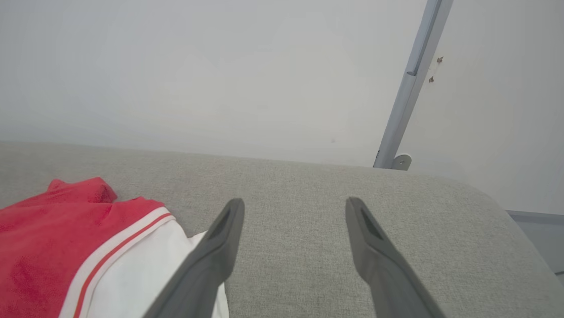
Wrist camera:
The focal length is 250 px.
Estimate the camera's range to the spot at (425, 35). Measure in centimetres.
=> 40.7 cm
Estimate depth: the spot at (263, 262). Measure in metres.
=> 0.236 m
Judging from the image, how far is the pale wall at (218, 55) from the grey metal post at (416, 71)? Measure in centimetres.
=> 34.7 cm
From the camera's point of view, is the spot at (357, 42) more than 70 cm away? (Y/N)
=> N
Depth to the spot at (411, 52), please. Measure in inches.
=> 16.8 in
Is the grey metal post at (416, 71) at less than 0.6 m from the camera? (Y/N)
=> Y
